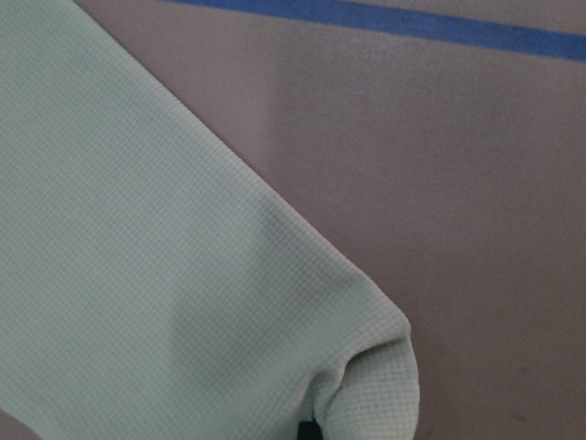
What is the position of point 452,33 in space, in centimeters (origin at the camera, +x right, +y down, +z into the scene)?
(6.2, -7.3, 16.6)

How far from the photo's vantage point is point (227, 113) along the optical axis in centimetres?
17.0

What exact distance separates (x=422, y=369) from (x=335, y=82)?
11.6cm

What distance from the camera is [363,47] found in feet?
0.552

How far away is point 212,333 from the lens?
16.4cm

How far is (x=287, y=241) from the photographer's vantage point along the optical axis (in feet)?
0.540

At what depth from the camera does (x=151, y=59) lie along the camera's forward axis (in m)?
0.174

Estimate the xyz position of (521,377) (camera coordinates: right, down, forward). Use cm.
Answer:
(8.5, 5.9, 15.7)

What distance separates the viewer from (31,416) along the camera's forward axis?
16.7 cm

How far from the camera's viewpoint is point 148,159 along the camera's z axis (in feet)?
0.560

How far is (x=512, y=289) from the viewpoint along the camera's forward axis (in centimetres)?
15.9

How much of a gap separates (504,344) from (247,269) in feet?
0.330

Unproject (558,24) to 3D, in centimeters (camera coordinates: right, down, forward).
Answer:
(10.3, -7.6, 16.4)

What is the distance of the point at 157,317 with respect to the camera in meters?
0.166

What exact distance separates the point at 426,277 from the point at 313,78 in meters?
0.089

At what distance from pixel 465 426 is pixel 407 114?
120 mm

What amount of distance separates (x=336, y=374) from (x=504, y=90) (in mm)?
125

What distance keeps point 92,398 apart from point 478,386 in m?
0.148
